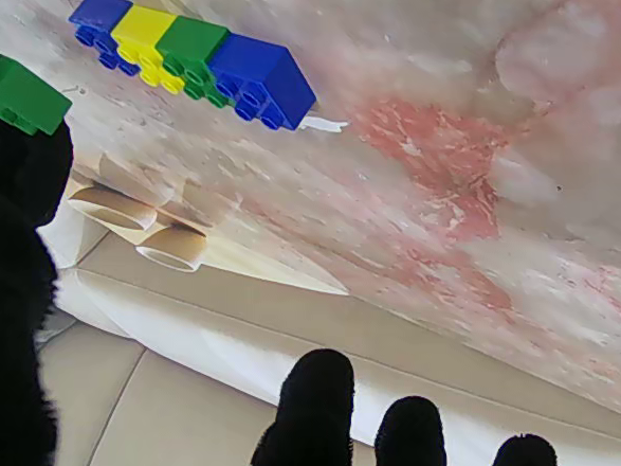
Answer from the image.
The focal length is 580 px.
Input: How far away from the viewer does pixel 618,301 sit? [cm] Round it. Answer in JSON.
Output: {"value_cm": 26}
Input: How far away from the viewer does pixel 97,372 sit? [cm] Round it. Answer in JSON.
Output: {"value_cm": 75}
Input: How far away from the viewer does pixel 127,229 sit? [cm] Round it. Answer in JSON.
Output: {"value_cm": 83}
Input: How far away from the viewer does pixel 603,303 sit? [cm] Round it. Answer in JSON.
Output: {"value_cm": 28}
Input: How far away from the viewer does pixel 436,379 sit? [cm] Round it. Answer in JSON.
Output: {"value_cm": 54}
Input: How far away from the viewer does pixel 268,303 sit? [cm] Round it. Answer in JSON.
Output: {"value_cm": 69}
